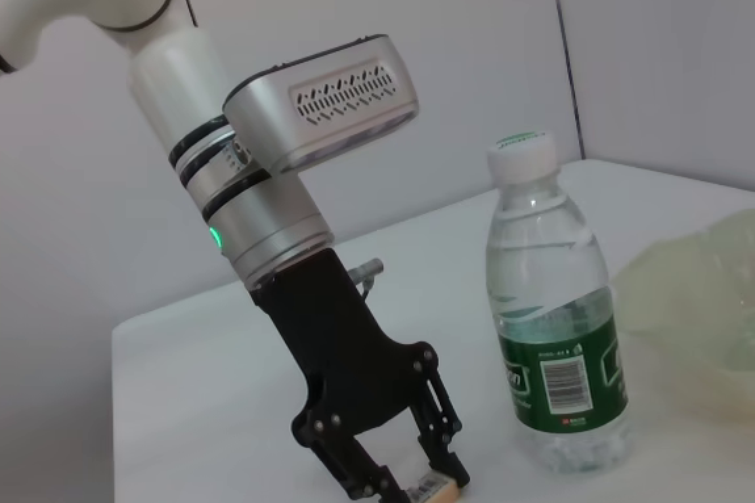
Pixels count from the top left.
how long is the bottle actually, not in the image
7.1 inches.
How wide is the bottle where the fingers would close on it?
2.3 inches.
